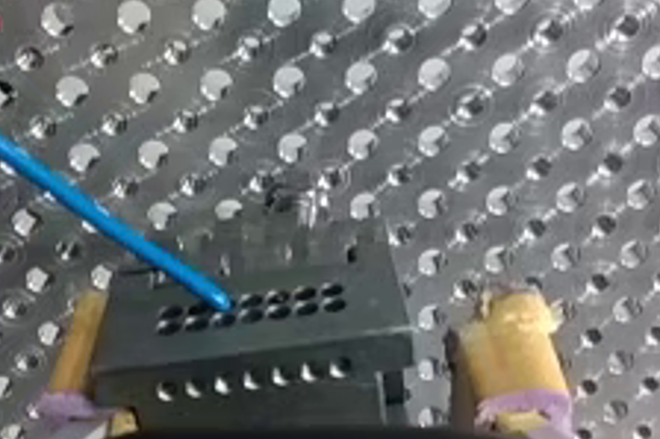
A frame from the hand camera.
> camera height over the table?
0.232 m
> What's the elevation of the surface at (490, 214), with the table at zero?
0.000 m
